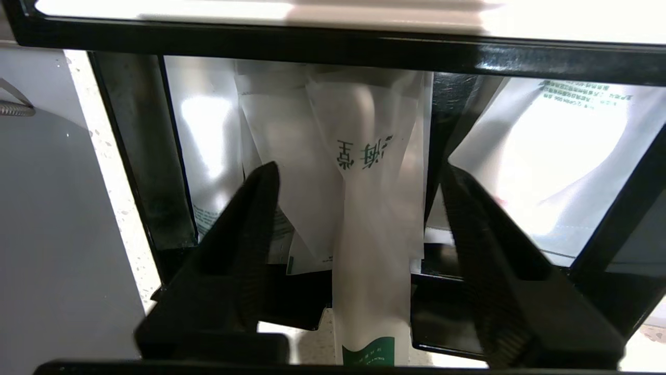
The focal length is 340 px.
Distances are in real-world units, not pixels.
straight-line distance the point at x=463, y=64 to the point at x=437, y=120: 5 cm.
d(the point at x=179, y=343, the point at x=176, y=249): 12 cm.
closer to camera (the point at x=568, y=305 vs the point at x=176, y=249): The point at x=568, y=305.
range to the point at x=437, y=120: 13 cm.
